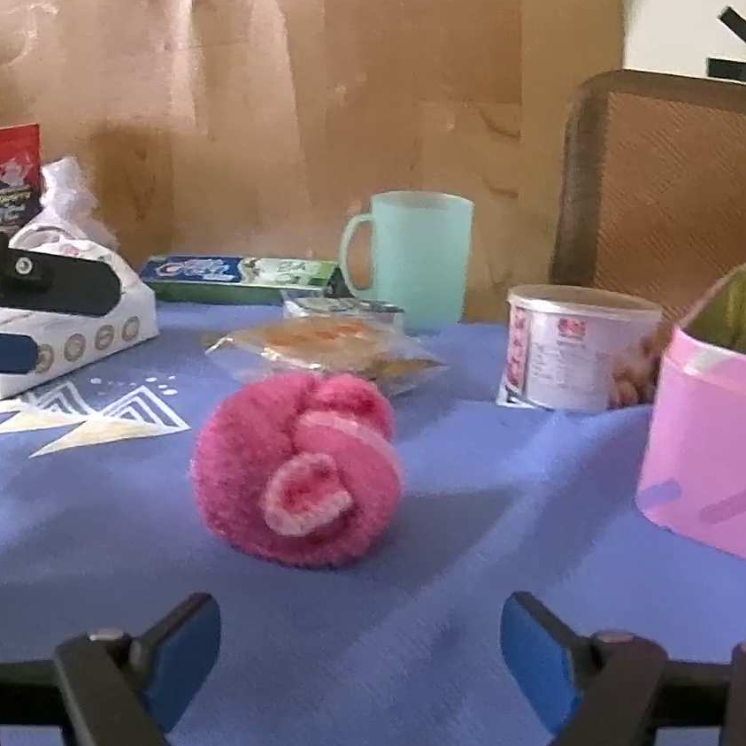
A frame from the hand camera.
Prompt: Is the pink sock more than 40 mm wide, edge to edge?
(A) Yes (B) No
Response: (A) Yes

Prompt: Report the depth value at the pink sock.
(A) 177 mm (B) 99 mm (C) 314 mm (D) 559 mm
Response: (A) 177 mm

